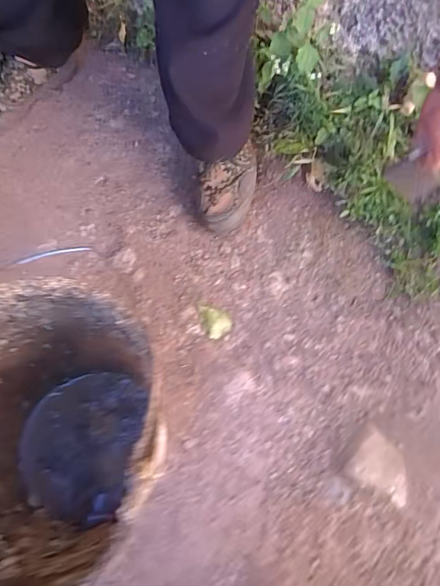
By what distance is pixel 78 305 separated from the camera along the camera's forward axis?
397 millimetres

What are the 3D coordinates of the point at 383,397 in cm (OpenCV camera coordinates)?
(20.8, 13.4, 51.9)

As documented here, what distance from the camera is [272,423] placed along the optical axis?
0.512 metres

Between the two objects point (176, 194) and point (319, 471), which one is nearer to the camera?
point (319, 471)

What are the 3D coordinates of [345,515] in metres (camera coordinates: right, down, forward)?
(0.146, 0.258, 0.471)

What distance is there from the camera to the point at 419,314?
0.560 metres

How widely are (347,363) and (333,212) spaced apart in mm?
234

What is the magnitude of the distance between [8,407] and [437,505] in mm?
525

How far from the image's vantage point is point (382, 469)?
479 mm

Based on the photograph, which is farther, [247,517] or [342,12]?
[342,12]

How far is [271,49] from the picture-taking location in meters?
0.595

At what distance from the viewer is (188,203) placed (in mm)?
643

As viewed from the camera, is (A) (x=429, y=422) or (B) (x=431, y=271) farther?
(B) (x=431, y=271)

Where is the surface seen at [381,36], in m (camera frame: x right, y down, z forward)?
(0.248, -0.396, 0.625)

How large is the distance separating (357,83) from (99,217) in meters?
0.455

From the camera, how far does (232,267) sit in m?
0.601

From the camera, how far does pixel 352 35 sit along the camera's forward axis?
0.632 meters

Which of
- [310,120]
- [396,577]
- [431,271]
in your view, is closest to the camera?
[396,577]

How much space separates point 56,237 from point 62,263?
0.167 feet

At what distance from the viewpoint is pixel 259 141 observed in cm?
65.8

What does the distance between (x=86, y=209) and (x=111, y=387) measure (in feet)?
0.964

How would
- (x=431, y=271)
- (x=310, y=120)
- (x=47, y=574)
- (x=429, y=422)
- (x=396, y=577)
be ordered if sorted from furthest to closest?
(x=310, y=120), (x=431, y=271), (x=429, y=422), (x=396, y=577), (x=47, y=574)

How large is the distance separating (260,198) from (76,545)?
0.513 m
